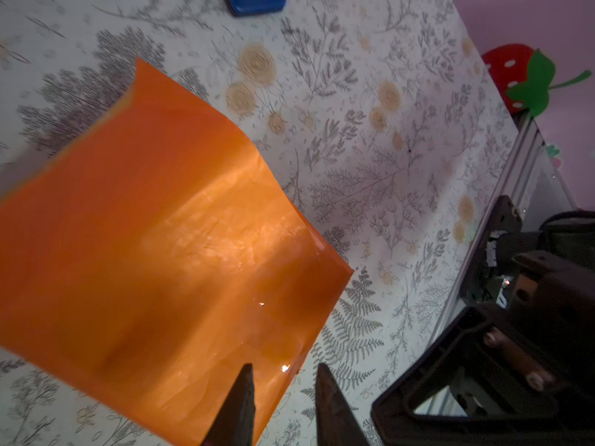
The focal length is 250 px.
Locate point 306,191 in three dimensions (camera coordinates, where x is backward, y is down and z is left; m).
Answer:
(-0.266, -0.030, -0.009)

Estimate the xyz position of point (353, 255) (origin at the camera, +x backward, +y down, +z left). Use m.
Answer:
(-0.287, 0.036, -0.063)

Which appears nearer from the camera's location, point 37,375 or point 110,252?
point 110,252

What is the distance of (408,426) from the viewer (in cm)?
10.4

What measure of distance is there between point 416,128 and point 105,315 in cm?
39.4

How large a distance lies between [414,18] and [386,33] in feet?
0.23

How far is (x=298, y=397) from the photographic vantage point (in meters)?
0.24

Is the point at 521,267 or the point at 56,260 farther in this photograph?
the point at 521,267

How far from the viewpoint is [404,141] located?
0.35 m

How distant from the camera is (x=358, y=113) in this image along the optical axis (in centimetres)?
31.2

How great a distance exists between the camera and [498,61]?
1.664 ft

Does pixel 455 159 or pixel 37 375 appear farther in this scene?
pixel 455 159

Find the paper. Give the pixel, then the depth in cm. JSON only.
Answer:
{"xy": [156, 251], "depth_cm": 12.2}

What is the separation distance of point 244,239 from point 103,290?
0.232 feet

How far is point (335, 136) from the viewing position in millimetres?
292

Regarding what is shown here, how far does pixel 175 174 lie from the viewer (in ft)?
0.41

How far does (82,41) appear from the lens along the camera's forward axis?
186mm

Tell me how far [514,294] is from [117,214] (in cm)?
20.8
